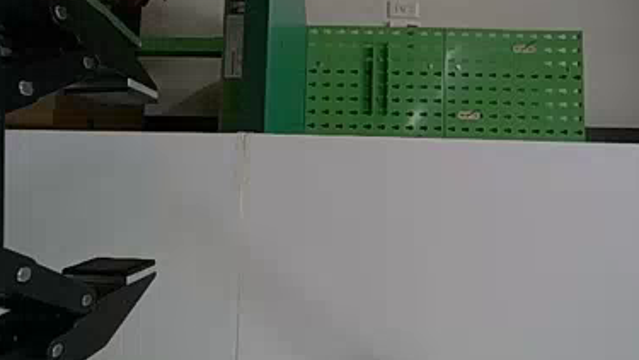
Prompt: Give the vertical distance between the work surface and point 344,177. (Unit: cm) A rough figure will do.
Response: 0 centimeters

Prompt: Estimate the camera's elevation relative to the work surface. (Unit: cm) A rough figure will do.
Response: 41 centimeters

